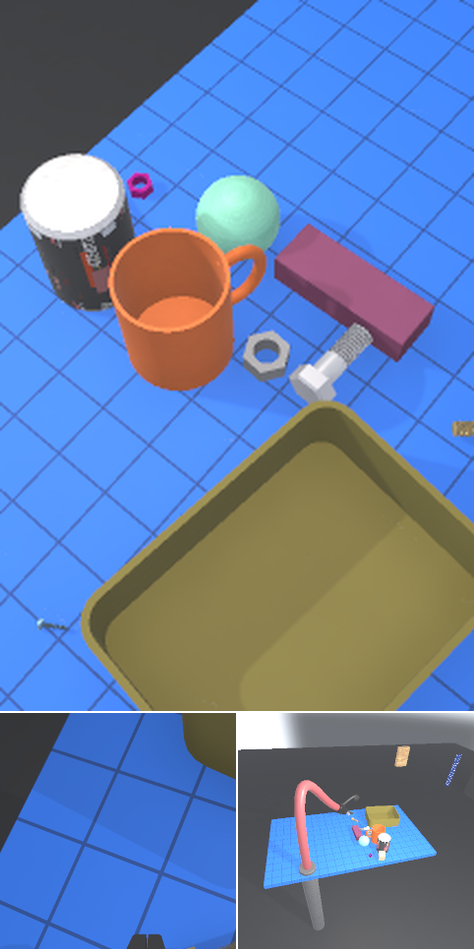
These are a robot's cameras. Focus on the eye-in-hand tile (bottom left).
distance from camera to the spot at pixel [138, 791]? ~190 millimetres
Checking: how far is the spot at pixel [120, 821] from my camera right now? ~187 millimetres
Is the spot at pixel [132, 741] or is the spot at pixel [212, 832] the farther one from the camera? the spot at pixel [132, 741]
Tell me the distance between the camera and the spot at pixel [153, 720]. ~201 millimetres
